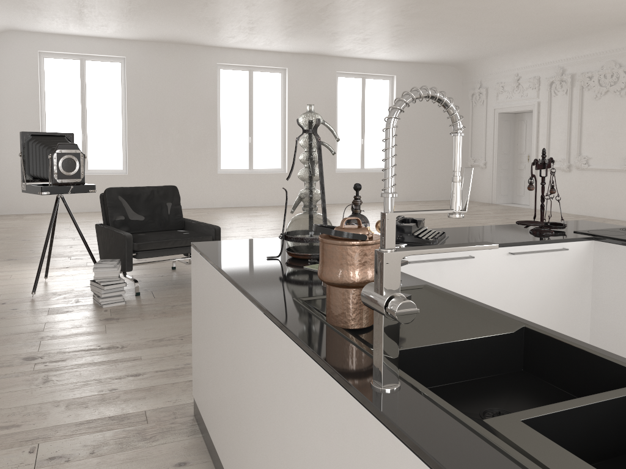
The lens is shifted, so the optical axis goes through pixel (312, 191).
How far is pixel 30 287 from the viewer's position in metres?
5.28

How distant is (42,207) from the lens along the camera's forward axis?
1161cm

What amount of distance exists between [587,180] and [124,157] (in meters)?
10.3

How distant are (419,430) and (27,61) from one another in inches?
493

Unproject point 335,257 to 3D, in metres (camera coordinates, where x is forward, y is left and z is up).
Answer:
(1.36, -0.06, -0.17)

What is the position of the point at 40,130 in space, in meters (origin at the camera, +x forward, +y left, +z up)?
(11.50, 5.81, 1.28)

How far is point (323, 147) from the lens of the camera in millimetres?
14021

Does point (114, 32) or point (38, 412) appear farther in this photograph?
point (114, 32)

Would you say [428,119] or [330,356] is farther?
[428,119]

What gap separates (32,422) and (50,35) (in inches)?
421

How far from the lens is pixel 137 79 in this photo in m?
12.2

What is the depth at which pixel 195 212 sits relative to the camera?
12017mm

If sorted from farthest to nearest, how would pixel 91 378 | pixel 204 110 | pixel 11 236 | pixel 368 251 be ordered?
pixel 204 110
pixel 11 236
pixel 91 378
pixel 368 251

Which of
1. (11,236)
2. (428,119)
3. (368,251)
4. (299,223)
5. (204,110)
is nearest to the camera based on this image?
(368,251)

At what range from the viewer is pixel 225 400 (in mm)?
2053

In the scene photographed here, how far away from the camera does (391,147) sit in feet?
3.29

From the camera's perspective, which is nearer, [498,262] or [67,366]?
[498,262]

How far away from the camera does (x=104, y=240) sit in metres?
5.37

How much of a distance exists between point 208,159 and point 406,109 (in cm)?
565

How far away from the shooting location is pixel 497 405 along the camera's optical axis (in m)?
1.22

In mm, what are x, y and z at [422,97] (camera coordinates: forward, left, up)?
(1022, -206, 178)

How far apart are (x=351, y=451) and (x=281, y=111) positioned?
1291 cm

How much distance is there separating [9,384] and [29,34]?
402 inches
